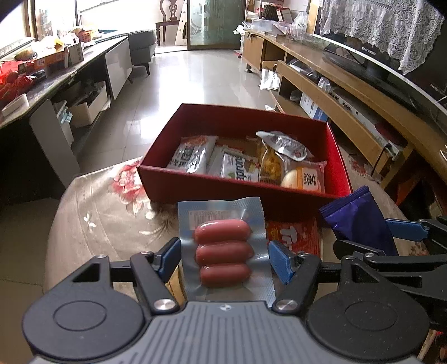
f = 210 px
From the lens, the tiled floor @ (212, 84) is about 50.3 in away.
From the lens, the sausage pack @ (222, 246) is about 5.6 in away.
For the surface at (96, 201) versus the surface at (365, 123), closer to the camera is the surface at (96, 201).
